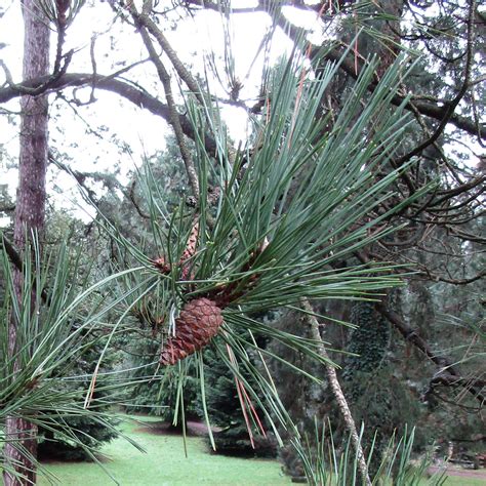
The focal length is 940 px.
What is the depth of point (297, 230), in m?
1.06
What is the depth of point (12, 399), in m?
1.09
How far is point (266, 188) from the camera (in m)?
1.06
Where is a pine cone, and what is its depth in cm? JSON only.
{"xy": [192, 330], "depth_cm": 106.8}
